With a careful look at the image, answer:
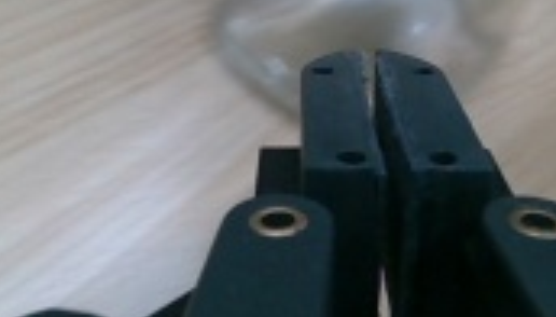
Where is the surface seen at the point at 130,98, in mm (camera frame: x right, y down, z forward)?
(-37, -15, 175)

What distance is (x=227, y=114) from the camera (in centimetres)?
17.4

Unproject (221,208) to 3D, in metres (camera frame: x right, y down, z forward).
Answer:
(-0.013, 0.011, 0.159)

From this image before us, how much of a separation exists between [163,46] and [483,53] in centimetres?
8.8

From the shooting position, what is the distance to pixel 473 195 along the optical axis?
0.078m

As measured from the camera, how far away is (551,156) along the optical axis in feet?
0.566

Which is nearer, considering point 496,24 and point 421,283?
point 421,283

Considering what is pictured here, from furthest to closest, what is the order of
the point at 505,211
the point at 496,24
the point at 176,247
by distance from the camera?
the point at 496,24 → the point at 176,247 → the point at 505,211

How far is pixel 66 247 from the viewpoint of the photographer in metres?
0.152

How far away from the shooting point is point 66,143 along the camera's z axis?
16.6 cm

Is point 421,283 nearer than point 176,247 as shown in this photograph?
Yes

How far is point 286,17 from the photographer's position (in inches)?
7.25

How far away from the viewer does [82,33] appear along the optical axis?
0.185 m

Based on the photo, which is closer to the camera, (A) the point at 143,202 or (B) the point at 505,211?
(B) the point at 505,211

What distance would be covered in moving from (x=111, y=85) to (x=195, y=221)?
0.146ft

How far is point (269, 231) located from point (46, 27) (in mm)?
137

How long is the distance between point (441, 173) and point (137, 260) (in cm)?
9.0

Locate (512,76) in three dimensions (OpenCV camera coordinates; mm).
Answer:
(64, -23, 187)

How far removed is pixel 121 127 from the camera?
16.9cm

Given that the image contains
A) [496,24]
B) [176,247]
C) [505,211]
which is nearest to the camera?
[505,211]

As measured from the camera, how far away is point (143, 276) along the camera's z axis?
0.490 feet

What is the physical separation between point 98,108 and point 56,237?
0.035 metres
